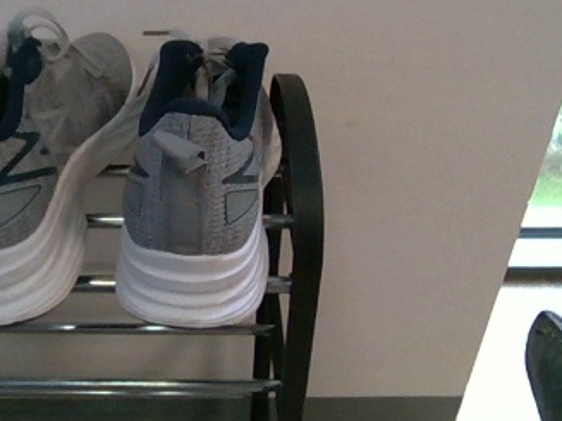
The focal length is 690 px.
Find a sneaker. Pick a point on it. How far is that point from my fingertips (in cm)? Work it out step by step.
Where the fingertips would meet: pixel (241, 328), depth ~ 10.0 cm
Sneaker: pixel (193, 256), depth ~ 34.7 cm
Forward = object depth - fingertip depth = 34.7 - 10.0 = 24.7 cm
Right of the fingertips ~ -0.5 cm
Down from the fingertips ~ 1.9 cm
Straight-line distance = sqrt(forward**2 + right**2 + down**2) = sqrt(24.7**2 + (-0.5)**2 + 1.9**2) = 24.8 cm
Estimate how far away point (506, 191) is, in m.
0.592
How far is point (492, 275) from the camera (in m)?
0.650
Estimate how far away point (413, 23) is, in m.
0.503
